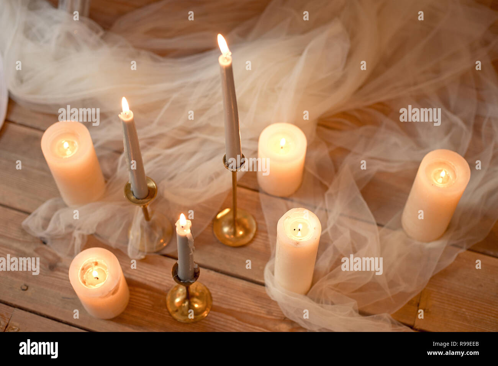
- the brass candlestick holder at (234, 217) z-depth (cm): 123
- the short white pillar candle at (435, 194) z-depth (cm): 117
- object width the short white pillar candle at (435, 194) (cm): 7
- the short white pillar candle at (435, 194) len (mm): 136
